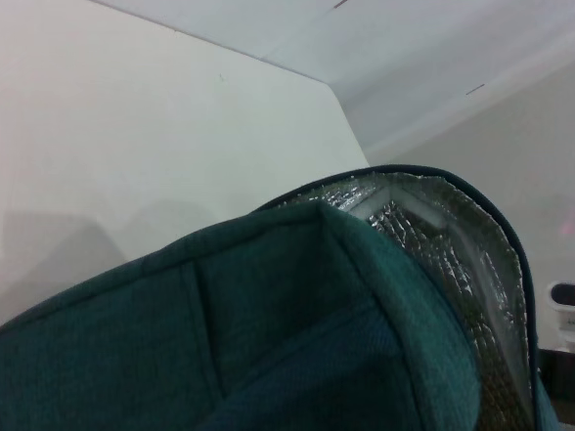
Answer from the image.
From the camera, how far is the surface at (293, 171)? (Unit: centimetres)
64.1 centimetres
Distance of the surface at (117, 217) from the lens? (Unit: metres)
0.384 metres
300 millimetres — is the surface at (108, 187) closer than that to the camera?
nope
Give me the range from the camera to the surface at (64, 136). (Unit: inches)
14.7 inches
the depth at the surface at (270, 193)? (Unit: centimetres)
57.6 centimetres
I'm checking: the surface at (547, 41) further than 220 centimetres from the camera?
nope
